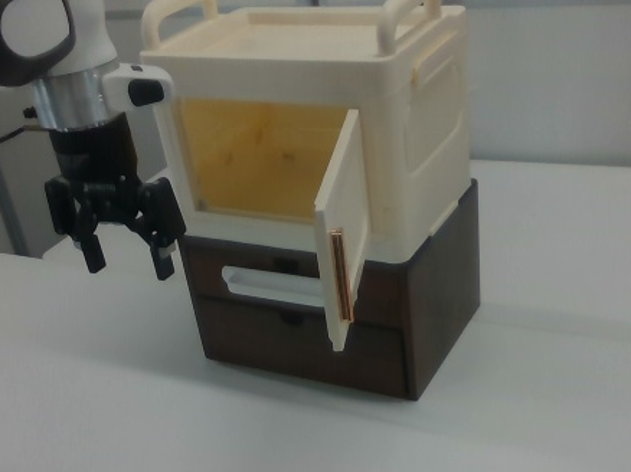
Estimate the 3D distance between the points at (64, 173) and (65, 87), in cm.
9.2
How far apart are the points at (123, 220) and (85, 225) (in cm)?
5.4
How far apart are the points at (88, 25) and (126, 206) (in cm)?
17.2
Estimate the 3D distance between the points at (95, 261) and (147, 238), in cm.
9.7
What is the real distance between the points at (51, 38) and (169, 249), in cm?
23.8
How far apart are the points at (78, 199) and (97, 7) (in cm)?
19.2
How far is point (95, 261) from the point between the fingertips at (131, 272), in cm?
4.5
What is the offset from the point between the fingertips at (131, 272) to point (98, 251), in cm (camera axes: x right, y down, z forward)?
-3.9, -2.4, 1.5
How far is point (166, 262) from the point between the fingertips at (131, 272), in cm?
6.0
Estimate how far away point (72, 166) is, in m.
0.829
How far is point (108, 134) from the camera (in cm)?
81.9
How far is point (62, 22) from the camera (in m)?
0.729
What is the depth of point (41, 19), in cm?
70.9
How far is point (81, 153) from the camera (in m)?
0.819
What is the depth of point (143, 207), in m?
0.883
